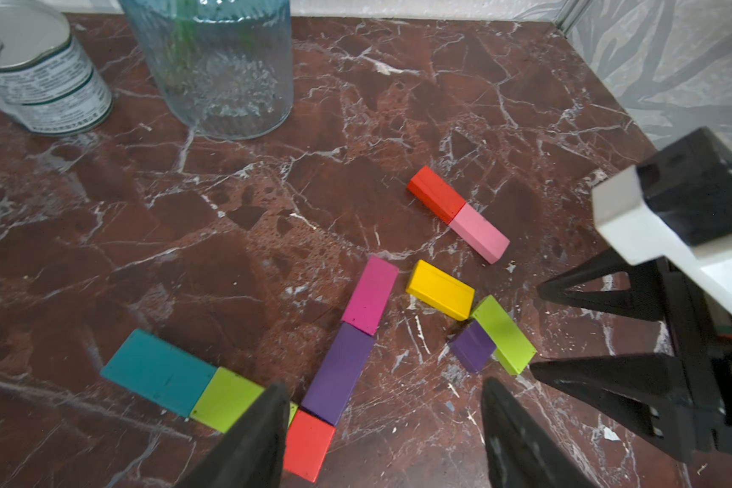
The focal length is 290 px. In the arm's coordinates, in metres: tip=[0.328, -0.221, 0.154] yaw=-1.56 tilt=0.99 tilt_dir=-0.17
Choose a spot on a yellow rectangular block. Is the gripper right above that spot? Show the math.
Yellow rectangular block: at (450, 295)
Spot straight below the gripper: (339, 397)
Offset right in the picture ≈ 0.097 m
Offset up in the picture ≈ 0.076 m
Picture right, in the arm's axes = (cos(yaw), sin(yaw)) = (cos(-1.56), sin(-1.56)) = (0.011, -1.000)
Picture up, in the arm's axes = (-sin(yaw), cos(yaw)) = (1.000, 0.011)
Move = offset right × picture right + offset up × picture up = 0.097 × (0.011, -1.000) + 0.076 × (1.000, 0.011) = (0.077, -0.096) m
Goal = tip + move = (0.328, -0.221) + (0.077, -0.096) = (0.405, -0.317) m
Length of the move = √(0.077² + (-0.096)²) = 0.123 m
Lined up (within 0.02 m)? 0.123 ≥ 0.02, so no
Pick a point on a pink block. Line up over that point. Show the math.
Pink block: at (368, 301)
Spot straight below the gripper: (339, 397)
Offset right in the picture ≈ 0.020 m
Offset up in the picture ≈ 0.066 m
Picture right, in the arm's axes = (cos(yaw), sin(yaw)) = (cos(-1.56), sin(-1.56)) = (0.011, -1.000)
Picture up, in the arm's axes = (-sin(yaw), cos(yaw)) = (1.000, 0.011)
Move = offset right × picture right + offset up × picture up = 0.020 × (0.011, -1.000) + 0.066 × (1.000, 0.011) = (0.066, -0.019) m
Goal = tip + move = (0.328, -0.221) + (0.066, -0.019) = (0.394, -0.240) m
Length of the move = √(0.066² + (-0.019)²) = 0.069 m
Lined up already (within 0.02 m)? 0.069 ≥ 0.02, so no
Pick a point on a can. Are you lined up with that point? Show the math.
Can: at (57, 107)
Spot straight below the gripper: (339, 397)
Offset right in the picture ≈ -0.239 m
Offset up in the picture ≈ 0.191 m
Picture right, in the arm's axes = (cos(yaw), sin(yaw)) = (cos(-1.56), sin(-1.56)) = (0.011, -1.000)
Picture up, in the arm's axes = (-sin(yaw), cos(yaw)) = (1.000, 0.011)
Move = offset right × picture right + offset up × picture up = -0.239 × (0.011, -1.000) + 0.191 × (1.000, 0.011) = (0.188, 0.241) m
Goal = tip + move = (0.328, -0.221) + (0.188, 0.241) = (0.516, 0.020) m
Length of the move = √(0.188² + 0.241²) = 0.306 m
Lined up (within 0.02 m)? 0.306 ≥ 0.02, so no
